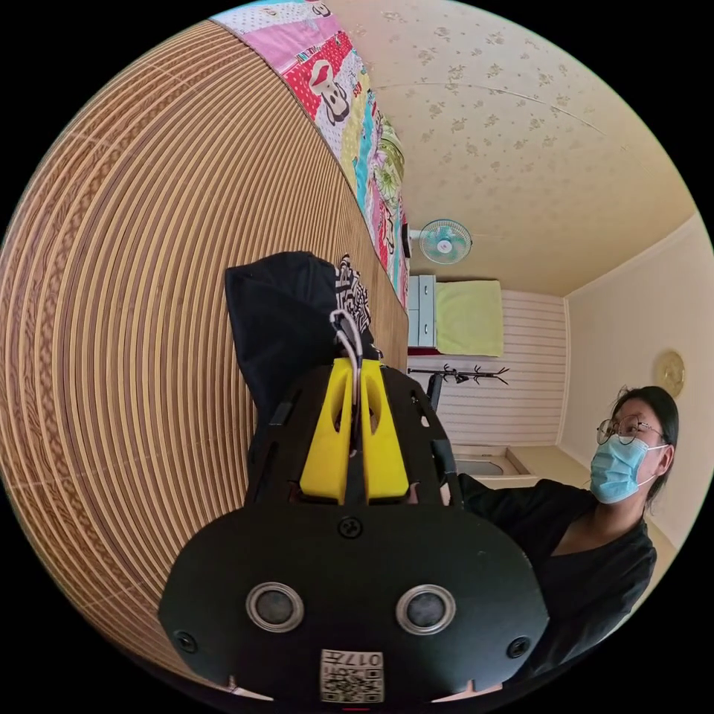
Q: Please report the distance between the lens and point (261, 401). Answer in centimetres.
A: 19.3 centimetres, roughly.
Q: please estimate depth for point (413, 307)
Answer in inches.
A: I'd estimate 100.9 inches.
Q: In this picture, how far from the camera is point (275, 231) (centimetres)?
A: 19.9 centimetres.
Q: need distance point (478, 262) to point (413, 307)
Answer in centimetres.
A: 98.2 centimetres
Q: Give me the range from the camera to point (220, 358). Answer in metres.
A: That's 0.156 metres.
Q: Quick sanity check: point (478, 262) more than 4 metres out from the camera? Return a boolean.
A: False
